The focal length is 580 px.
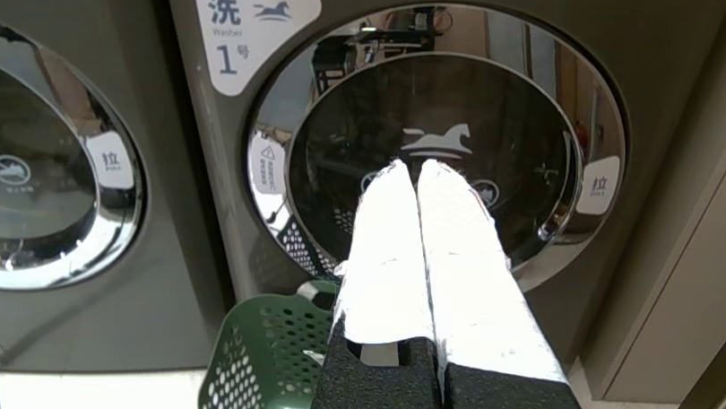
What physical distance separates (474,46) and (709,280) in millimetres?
586

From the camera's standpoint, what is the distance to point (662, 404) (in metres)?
1.194

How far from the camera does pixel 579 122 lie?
2.485ft

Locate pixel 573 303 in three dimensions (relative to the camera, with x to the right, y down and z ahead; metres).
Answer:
(0.367, 0.173, 1.016)

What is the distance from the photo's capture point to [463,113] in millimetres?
759

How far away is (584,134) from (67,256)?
2.768 ft

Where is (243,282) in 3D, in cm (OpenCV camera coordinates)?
(-21.4, 13.7, 103.5)

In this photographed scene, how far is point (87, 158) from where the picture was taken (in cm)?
86.0

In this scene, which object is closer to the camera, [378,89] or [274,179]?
[378,89]

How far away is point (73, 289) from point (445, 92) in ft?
2.481

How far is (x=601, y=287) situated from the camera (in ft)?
3.321

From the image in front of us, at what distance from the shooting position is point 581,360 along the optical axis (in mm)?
1240

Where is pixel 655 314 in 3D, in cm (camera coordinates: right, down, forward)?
(51.0, 19.2, 100.9)

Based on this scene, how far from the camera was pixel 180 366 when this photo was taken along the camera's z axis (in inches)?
48.32

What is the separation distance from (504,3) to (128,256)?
2.389 feet

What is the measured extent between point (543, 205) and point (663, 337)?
0.417 m

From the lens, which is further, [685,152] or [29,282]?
[29,282]

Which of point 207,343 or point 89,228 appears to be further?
point 207,343

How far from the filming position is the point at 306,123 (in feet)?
2.558

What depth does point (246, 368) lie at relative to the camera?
1.062 metres

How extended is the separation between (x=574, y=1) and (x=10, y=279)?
0.995 meters

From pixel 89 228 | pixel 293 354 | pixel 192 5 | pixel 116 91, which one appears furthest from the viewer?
pixel 293 354

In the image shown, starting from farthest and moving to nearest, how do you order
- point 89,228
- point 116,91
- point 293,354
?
point 293,354
point 89,228
point 116,91
